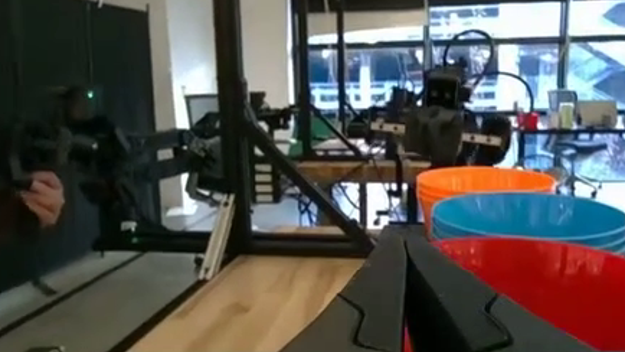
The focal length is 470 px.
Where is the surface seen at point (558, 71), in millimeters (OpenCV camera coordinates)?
(2511, -1072, 4558)

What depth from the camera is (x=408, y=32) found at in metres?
4.864

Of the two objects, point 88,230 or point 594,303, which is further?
point 88,230

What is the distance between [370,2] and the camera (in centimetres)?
491.7

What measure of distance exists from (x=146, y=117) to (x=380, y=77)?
2.332 meters

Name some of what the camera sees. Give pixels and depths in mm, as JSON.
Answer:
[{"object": "red bowl", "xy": [572, 295], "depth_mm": 209}]

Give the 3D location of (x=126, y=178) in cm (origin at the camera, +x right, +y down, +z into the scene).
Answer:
(-32.8, 0.4, 88.0)

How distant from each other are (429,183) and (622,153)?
5094mm

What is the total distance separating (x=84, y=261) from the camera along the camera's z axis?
3.392 m

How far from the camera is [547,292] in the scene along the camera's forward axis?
0.216 metres

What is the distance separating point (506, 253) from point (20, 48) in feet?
10.590

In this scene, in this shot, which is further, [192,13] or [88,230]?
[192,13]

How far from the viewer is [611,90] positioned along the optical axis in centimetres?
446.2

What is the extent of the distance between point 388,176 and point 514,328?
1744mm

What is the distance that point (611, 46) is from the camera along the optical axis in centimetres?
441.4

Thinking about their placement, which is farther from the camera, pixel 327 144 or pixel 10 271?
pixel 10 271

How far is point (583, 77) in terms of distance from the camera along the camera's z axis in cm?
450.8

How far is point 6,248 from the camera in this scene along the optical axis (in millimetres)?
2860
